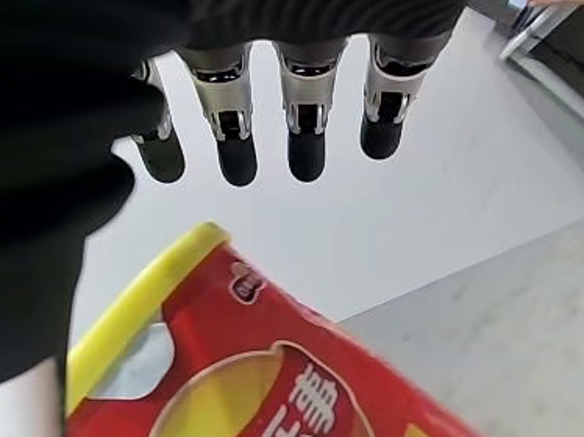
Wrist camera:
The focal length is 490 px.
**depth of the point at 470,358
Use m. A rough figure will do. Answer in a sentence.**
Relative to the camera, the point at 470,358 sits at a depth of 0.43 m.

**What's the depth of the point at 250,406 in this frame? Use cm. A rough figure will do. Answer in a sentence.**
From where the picture was taken, the point at 250,406 is about 11 cm away.

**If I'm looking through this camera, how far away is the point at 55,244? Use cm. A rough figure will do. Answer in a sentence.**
The camera sees the point at 55,244 at a depth of 6 cm.

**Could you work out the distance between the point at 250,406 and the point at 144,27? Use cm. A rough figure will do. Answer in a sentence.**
The point at 250,406 and the point at 144,27 are 8 cm apart.

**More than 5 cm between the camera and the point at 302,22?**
yes

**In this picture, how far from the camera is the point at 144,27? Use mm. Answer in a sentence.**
The depth of the point at 144,27 is 60 mm.

